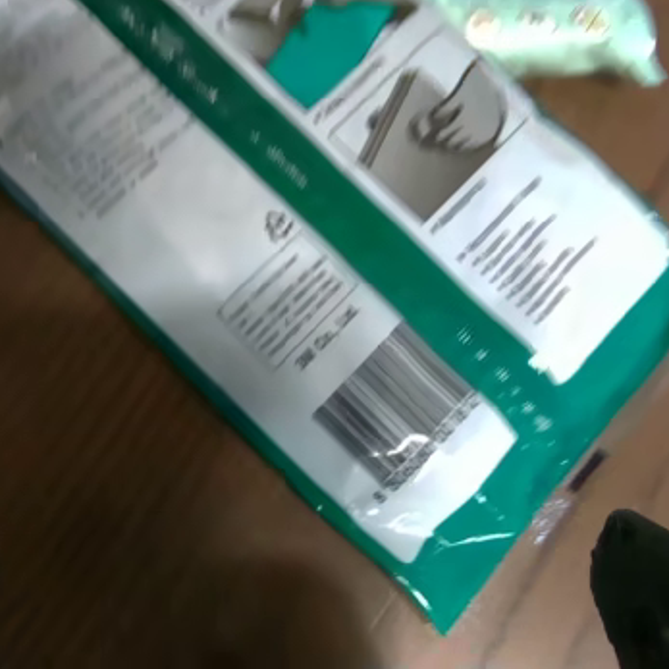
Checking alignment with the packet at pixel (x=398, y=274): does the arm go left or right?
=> Right
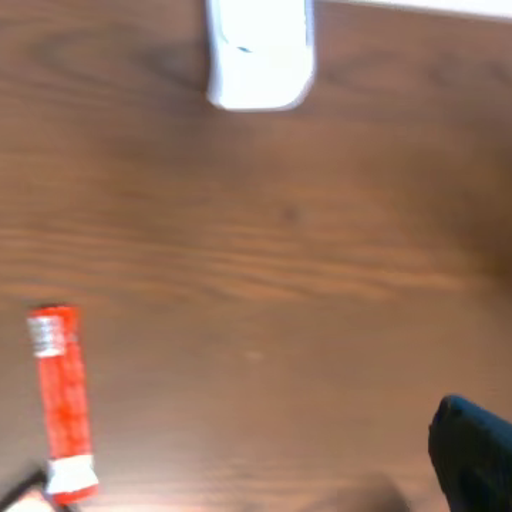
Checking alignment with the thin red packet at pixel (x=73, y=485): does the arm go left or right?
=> Left
